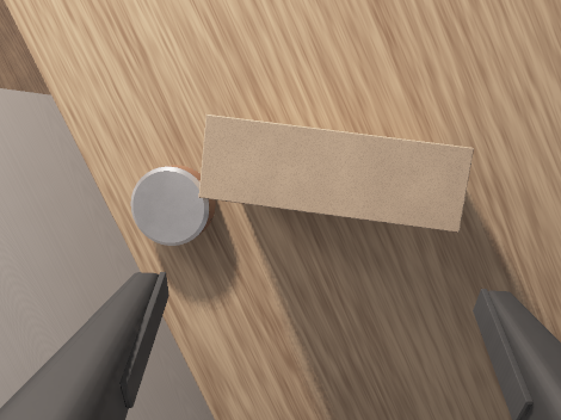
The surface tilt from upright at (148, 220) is 90 degrees.
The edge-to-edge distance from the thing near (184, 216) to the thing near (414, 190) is 2.4 cm.
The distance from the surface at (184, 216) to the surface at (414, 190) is 24.8 cm.
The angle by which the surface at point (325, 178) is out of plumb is 90 degrees.
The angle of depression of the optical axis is 79 degrees.
